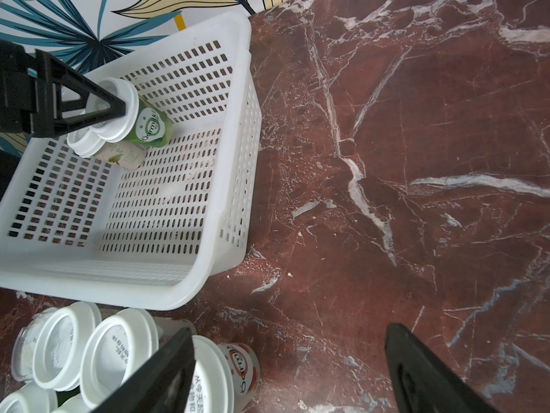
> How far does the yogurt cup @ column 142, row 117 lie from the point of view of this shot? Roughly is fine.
about 0.30 meters
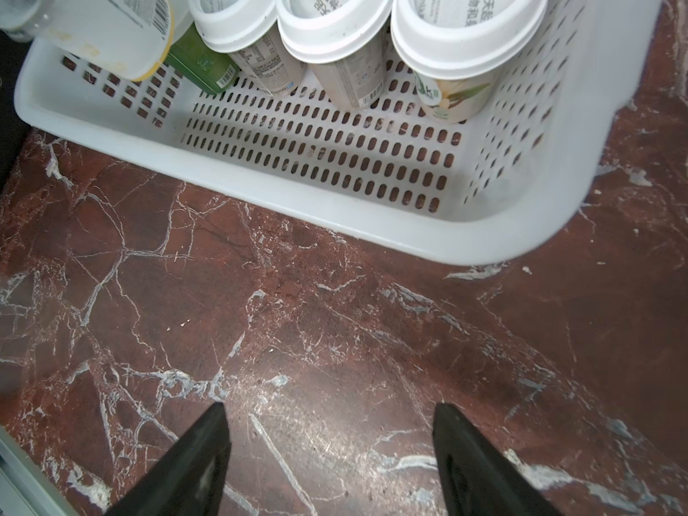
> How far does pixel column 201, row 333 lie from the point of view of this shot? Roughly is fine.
about 0.24 meters
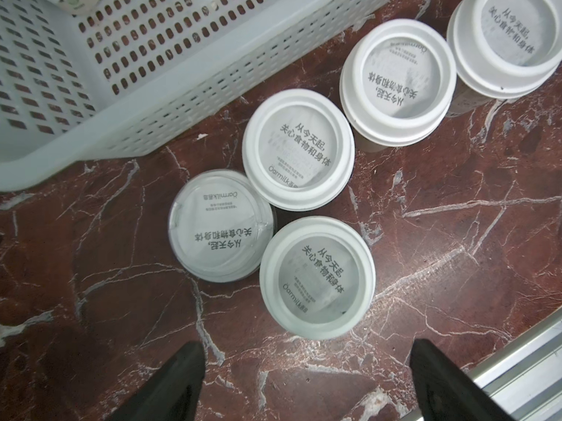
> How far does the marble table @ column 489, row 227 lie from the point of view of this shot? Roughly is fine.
about 0.21 meters
